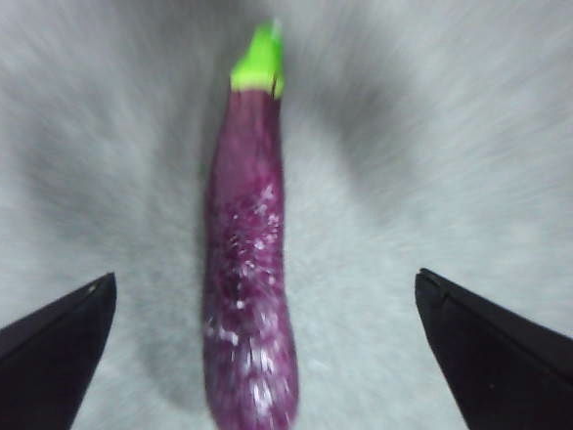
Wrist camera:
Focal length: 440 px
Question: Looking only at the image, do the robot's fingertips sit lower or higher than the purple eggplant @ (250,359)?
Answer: higher

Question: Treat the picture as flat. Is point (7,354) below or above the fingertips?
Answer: below

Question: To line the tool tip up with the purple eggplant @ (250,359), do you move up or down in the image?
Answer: down

